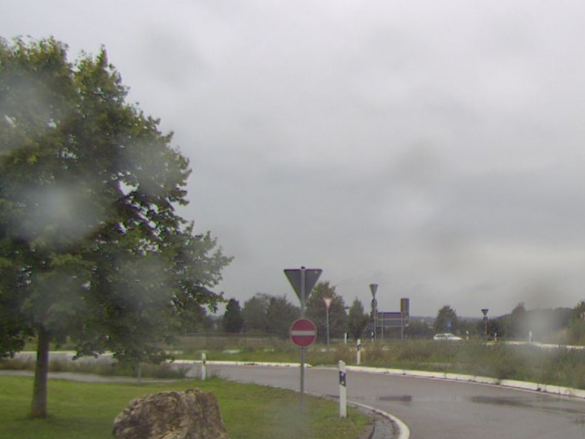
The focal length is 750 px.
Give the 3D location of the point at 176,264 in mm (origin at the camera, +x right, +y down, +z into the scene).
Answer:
(-1949, 781, 13480)

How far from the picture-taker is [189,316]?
13628 millimetres

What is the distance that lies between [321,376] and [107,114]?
232 inches

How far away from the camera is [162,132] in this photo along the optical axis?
12911 millimetres

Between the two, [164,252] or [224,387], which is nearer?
[164,252]

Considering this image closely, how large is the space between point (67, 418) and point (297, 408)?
502 cm

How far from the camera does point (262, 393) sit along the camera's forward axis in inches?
795

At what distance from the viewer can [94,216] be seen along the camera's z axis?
460 inches

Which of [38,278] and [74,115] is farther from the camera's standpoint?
[74,115]

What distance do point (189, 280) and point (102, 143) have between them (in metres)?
2.66

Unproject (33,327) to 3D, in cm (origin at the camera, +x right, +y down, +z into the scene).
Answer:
(-396, 167, 1253)

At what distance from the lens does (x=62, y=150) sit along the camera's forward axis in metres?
12.3

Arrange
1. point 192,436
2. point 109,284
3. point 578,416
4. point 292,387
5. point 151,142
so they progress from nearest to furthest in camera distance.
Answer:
point 192,436 < point 109,284 < point 151,142 < point 578,416 < point 292,387

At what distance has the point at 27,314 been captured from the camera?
1112 centimetres

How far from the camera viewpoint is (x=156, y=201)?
12932mm

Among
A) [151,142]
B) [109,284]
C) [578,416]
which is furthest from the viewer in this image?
[578,416]

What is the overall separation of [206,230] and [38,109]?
11.2ft

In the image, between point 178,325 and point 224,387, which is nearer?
point 178,325

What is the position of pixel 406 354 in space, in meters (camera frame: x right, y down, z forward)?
(4.49, 5.11, 29.11)

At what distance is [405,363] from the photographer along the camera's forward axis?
28533 millimetres

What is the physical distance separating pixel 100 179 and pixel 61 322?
2274 millimetres

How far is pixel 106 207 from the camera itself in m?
12.2

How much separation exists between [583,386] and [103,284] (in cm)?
1184
